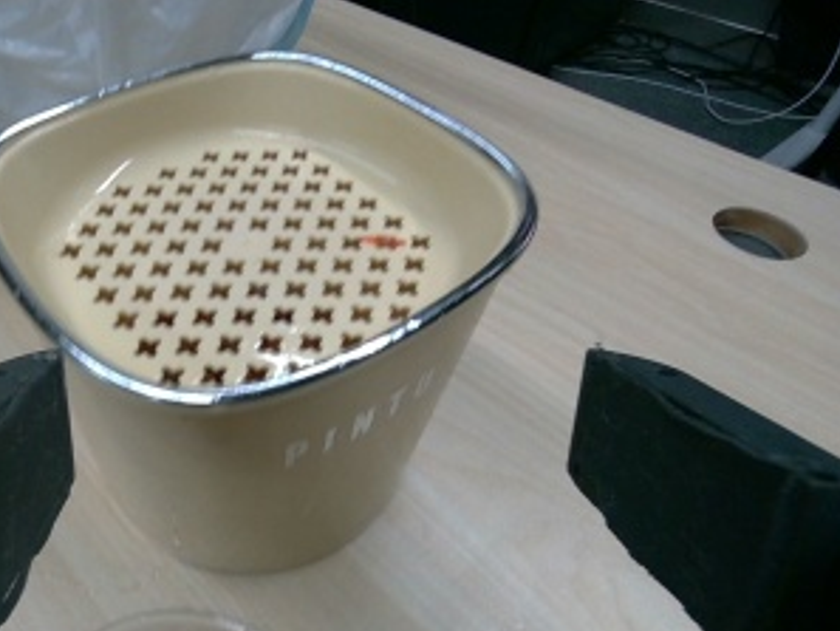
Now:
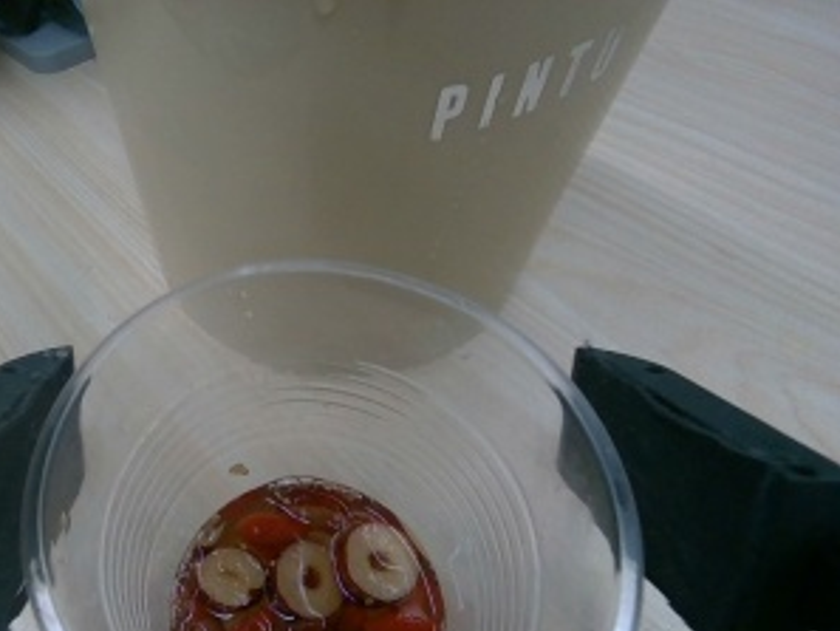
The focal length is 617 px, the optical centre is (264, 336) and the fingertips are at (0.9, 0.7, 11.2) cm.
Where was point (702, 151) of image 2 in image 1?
[568, 337]
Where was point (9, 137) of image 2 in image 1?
out of view
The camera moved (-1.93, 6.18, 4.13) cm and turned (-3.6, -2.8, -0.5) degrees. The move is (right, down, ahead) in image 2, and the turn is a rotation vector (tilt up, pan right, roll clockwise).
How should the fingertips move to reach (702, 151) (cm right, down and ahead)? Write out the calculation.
In image 1: (568, 337)
Lens distortion: small
Without the rotation = (568, 337) rotated by (3.6, 2.8, 0.5) degrees = (607, 301)
Parallax in y = 301 − 151 = 150 px
Pixels from centre = 301 − 336 = -35 px
Depth = (focal length × move down − pixels from centre × move ahead) / parallax = (617 × 6.18 − (-35) × 4.13) / 150 = (3813.06 − (-144.55)) / 150 = 3957.61 / 150 = 26.4 cm
Right of the camera ≈ 19.0 cm
Down from the camera ≈ -8.0 cm
From the fingertips = (right, down, depth) − fingertips = (19.0, -8.0, 26.4) − (0.9, 0.7, 11.2) = (18.1, -8.7, 15.2) cm
Would closing now pinch that exact spot? no
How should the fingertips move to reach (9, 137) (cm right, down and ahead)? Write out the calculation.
In image 1: out of view, so can't triangulate
Estimated depth ≈ 28.2 cm
Right of the camera = (x − centre x) × depth / focal length = (9 − 264) × 28.2 / 617 = -11.7 cm
Down from the camera = (y − centre y) × depth / focal length = (137 − 336) × 28.2 / 617 = -9.1 cm
From the fingertips = (right, down, depth) − fingertips = (-11.7, -9.1, 28.2) − (0.9, 0.7, 11.2) = (-12.6, -9.8, 17.0) cm
Would closing now pinch that exact spot? no
